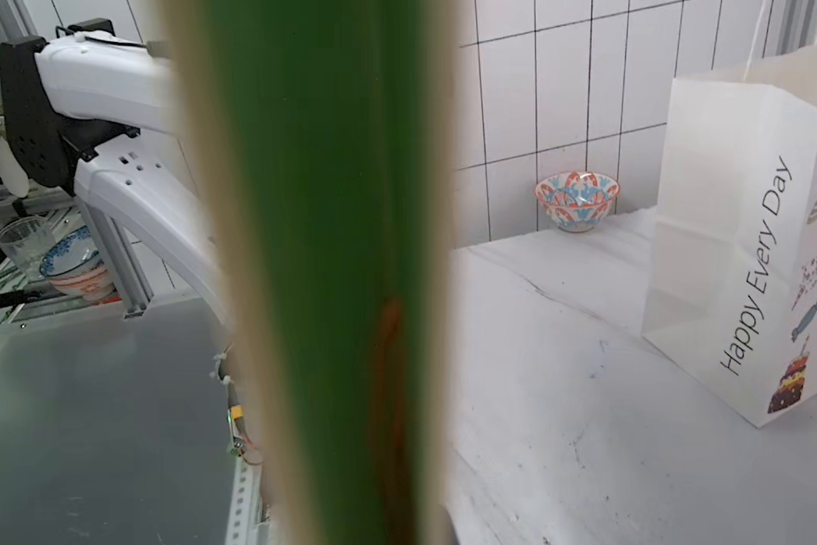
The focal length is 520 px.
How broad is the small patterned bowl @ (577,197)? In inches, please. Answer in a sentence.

For the small patterned bowl @ (577,197), the width is 4.0 inches.

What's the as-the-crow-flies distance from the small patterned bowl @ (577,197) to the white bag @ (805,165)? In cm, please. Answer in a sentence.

Going straight from the small patterned bowl @ (577,197) to the white bag @ (805,165) covers 39.4 centimetres.

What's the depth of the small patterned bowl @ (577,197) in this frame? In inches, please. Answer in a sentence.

The small patterned bowl @ (577,197) is at a depth of 29.8 inches.

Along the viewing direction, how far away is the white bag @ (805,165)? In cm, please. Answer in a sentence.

Looking through the camera, the white bag @ (805,165) is about 36.4 centimetres away.

